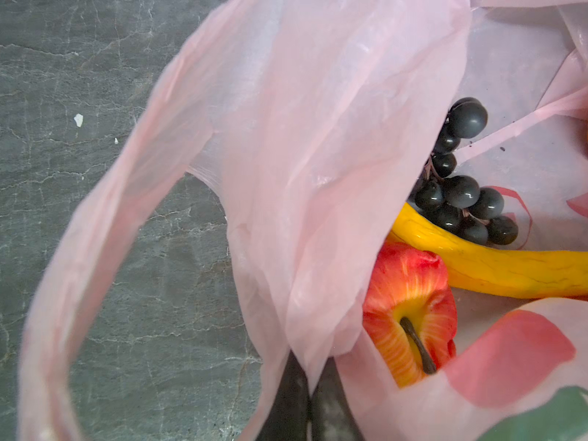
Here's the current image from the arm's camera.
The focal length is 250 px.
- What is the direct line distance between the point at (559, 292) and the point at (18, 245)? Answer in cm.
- 33.7 cm.
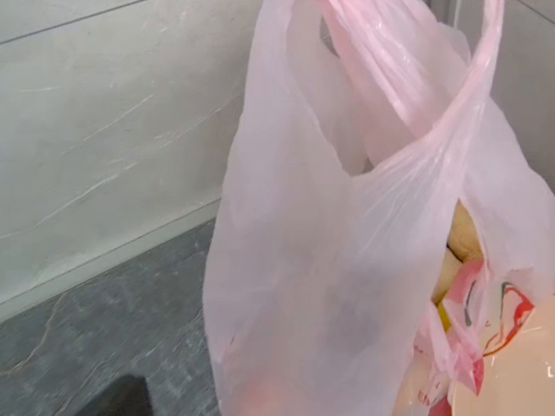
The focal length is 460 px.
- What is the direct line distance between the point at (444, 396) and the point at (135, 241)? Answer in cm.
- 34.4 cm.
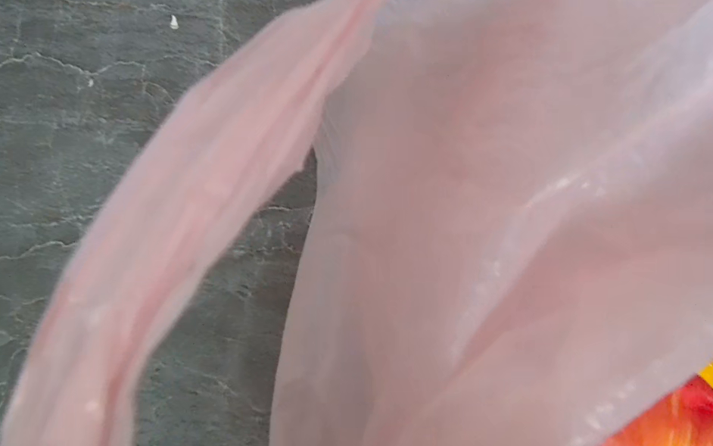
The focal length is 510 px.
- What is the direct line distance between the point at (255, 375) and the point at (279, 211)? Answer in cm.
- 4.8 cm.
